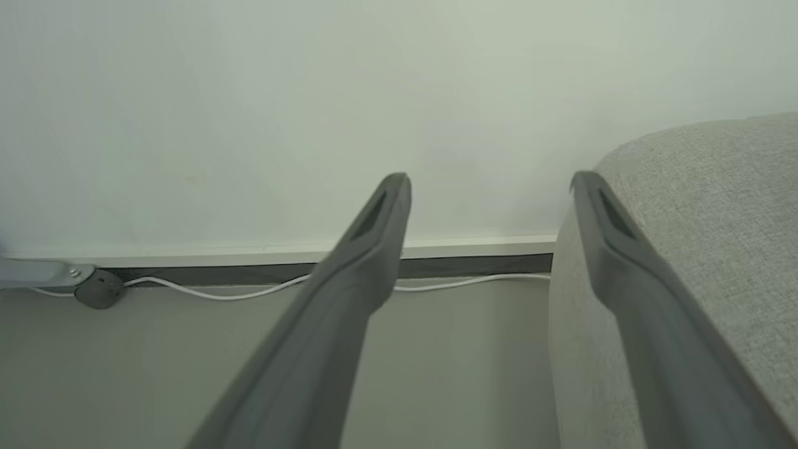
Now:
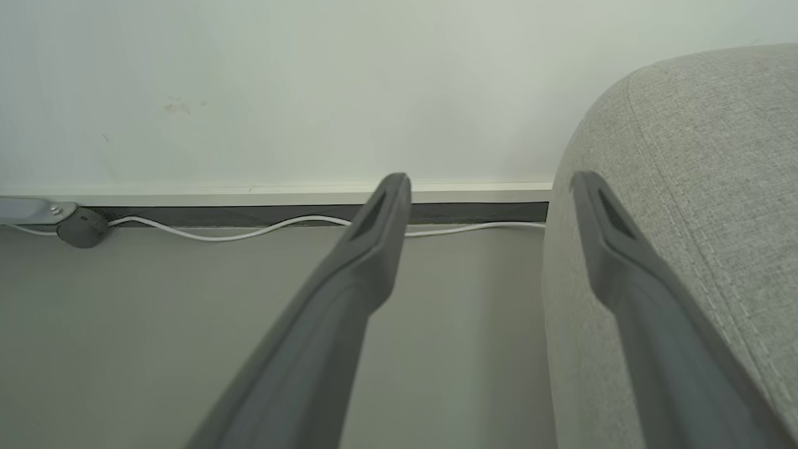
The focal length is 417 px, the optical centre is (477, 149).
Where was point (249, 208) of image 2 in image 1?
[262, 266]
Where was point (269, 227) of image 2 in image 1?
[281, 284]
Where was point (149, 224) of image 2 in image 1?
[164, 283]
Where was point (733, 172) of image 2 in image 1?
[708, 252]
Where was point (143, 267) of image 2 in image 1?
[158, 328]
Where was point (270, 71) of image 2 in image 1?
[286, 139]
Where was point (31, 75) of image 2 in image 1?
[59, 146]
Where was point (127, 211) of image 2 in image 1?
[142, 272]
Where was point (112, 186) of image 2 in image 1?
[129, 247]
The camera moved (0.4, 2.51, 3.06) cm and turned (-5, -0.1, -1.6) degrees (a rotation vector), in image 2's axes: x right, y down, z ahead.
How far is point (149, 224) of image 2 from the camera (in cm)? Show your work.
Match in image 1: (164, 283)
Lens distortion: small
Without the rotation = (164, 283) rotated by (5, 0.1, 1.6) degrees = (169, 235)
Parallax in x = 169 - 149 = 20 px
Pixels from centre = 169 - 477 = -308 px
Depth = (focal length * move right - pixels from centre * move ahead) / parallax = (417 * 0.4 - (-308) * 3.06) / 20 = (166.8 - (-942.48)) / 20 = 1109.28 / 20 = 55.5 cm
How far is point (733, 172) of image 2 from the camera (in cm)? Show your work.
Match in image 1: (708, 252)
Lens distortion: small
Without the rotation = (708, 252) rotated by (5, 0.1, 1.6) degrees = (702, 220)
Parallax in y = 220 - 172 = 48 px
Pixels from centre = 220 - 149 = 71 px
Depth = (focal length * move down - pixels from centre * move ahead) / parallax = (417 * 2.51 - 71 * 3.06) / 48 = (1046.67 - 217.26) / 48 = 829.41 / 48 = 17.3 cm
